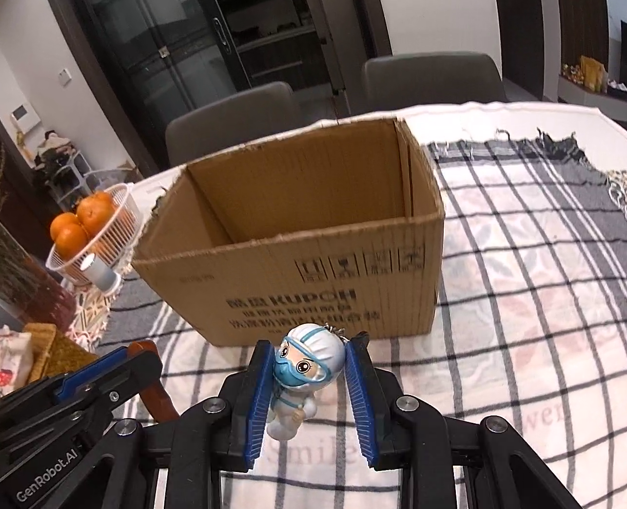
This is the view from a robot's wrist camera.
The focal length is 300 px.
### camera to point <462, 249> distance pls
Close to 31.6 cm.

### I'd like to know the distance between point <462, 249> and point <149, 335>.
Straight line: 41.0 cm.

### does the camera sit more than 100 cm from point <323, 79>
Yes

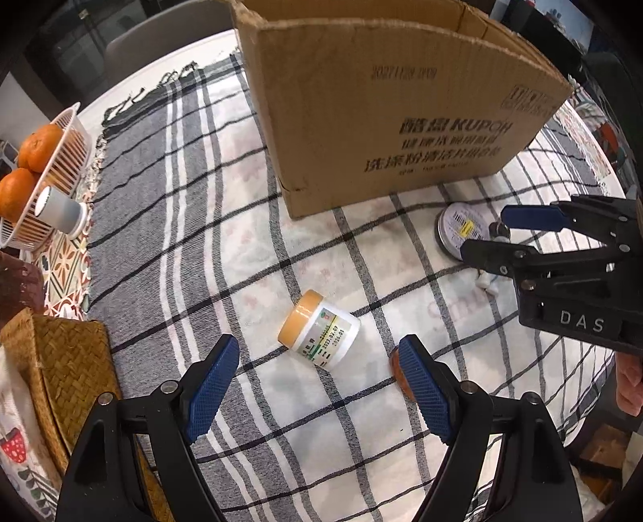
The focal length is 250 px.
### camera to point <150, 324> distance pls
Close to 17.2 cm.

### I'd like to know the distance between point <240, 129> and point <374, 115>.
Straight line: 17.7 cm.

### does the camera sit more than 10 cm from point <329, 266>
Yes

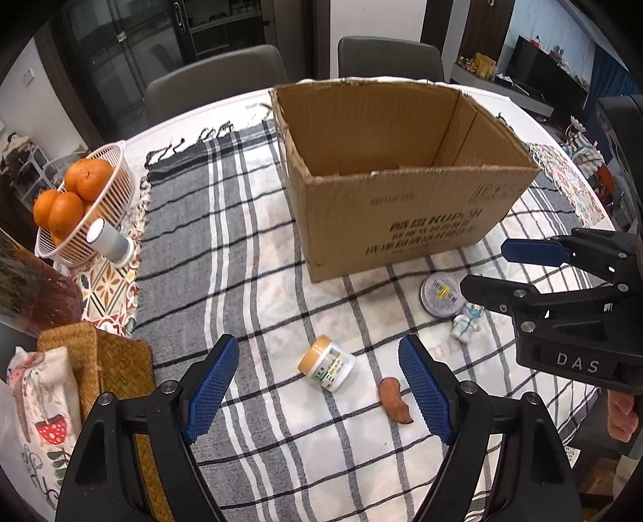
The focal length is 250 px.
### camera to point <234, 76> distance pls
Close to 43.2 cm.

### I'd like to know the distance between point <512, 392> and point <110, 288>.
Straight line: 55.6 cm.

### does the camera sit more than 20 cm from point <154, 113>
Yes

